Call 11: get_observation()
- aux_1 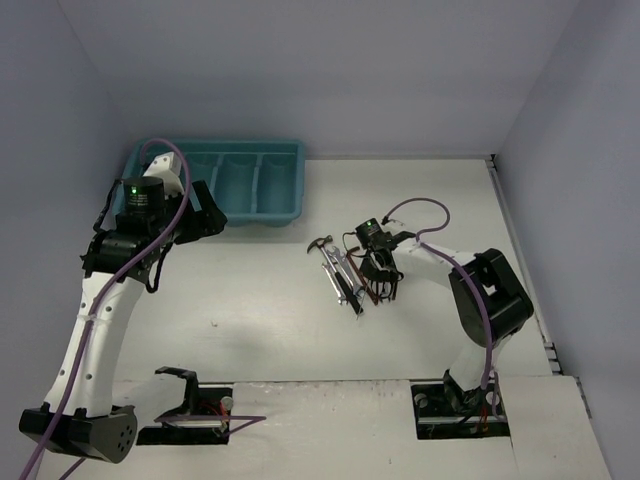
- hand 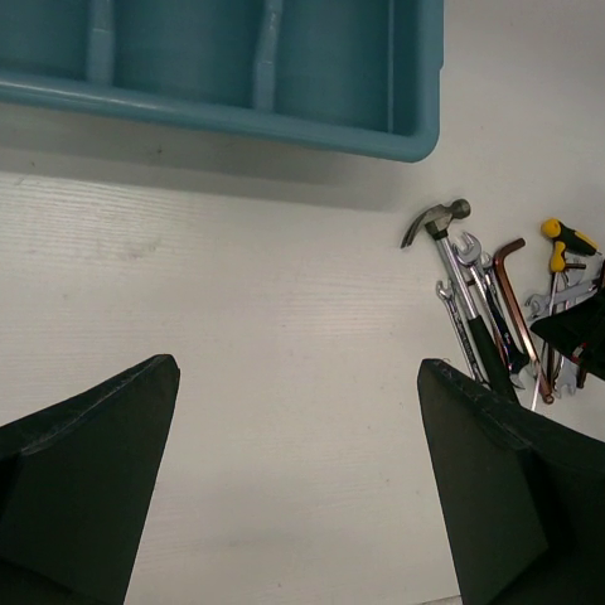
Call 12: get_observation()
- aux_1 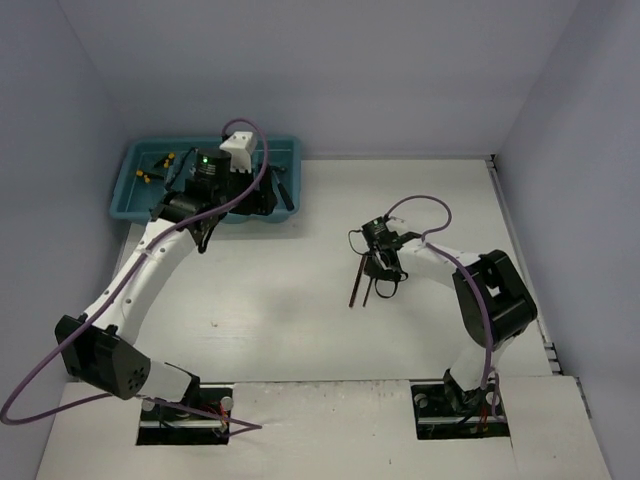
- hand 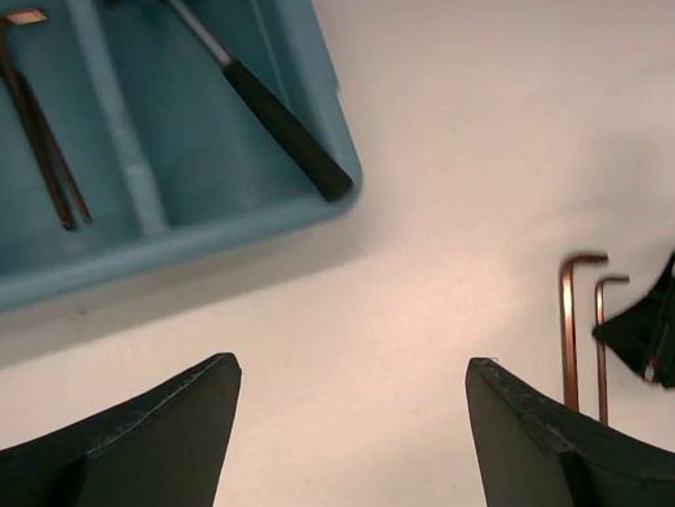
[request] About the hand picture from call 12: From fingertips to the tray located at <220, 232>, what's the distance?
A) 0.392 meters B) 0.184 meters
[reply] B
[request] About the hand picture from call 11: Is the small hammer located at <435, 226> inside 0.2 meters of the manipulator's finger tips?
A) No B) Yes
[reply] A
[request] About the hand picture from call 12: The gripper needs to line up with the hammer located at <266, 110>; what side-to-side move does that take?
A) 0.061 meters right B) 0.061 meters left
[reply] B
